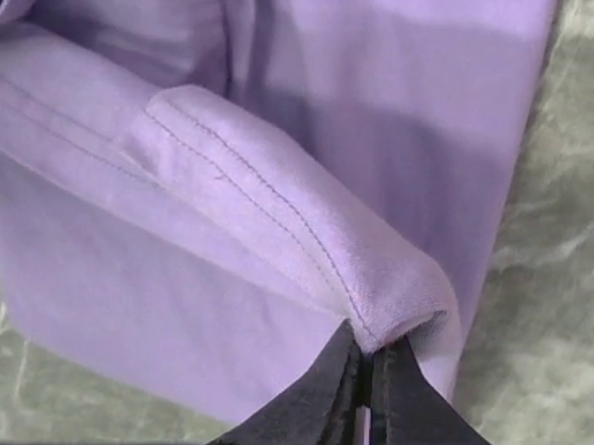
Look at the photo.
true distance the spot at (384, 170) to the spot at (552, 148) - 0.060m.
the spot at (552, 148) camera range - 0.210m.
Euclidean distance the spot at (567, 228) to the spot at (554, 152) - 0.027m.
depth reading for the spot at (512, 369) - 0.237m.
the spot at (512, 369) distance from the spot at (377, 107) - 0.113m.
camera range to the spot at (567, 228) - 0.213m.
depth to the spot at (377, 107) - 0.228m.
